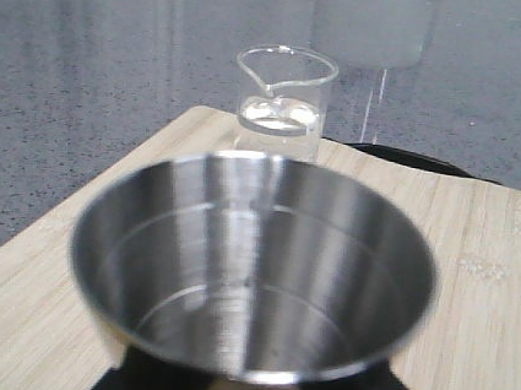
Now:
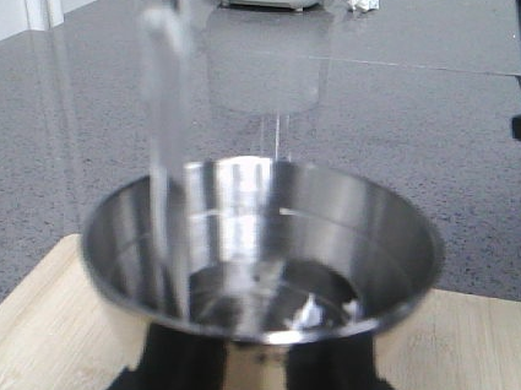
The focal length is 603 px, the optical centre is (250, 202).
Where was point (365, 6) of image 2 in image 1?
out of view
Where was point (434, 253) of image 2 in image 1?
on the gripper
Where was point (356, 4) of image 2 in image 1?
out of view
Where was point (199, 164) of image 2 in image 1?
moved
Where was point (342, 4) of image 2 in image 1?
out of view
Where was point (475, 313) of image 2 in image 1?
out of view
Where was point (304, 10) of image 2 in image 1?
out of view
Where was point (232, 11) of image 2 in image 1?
out of view
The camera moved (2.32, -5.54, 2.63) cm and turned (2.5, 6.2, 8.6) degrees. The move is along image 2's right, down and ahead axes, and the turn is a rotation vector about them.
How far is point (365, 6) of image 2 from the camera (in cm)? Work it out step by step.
Same point in image 1: out of view, so can't triangulate
Estimated depth: about 98.8 cm
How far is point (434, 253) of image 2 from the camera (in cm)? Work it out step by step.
Same point in image 1: it moves with the camera, so can't triangulate
Estimated depth: about 8.1 cm
